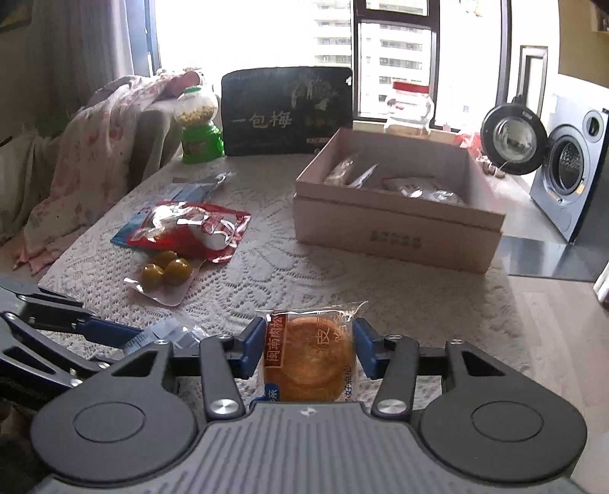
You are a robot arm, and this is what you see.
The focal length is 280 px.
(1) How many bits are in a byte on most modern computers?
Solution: Eight bits
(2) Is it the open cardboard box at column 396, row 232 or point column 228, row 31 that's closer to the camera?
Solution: the open cardboard box at column 396, row 232
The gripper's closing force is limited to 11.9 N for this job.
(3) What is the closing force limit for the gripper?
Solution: The closing force limit is 11.9 N.
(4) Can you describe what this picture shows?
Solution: A robot gripper is at a wrapped round pastry on a cloth-covered table, with snack packets, an open box and jars behind it, near a window and a washing machine.
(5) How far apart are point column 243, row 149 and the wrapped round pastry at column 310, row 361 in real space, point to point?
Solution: roughly 458 mm
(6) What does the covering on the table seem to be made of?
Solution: It seems to be made of white patterned fabric.
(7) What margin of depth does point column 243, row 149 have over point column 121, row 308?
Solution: roughly 270 mm
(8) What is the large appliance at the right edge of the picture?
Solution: A front-loading washing machine
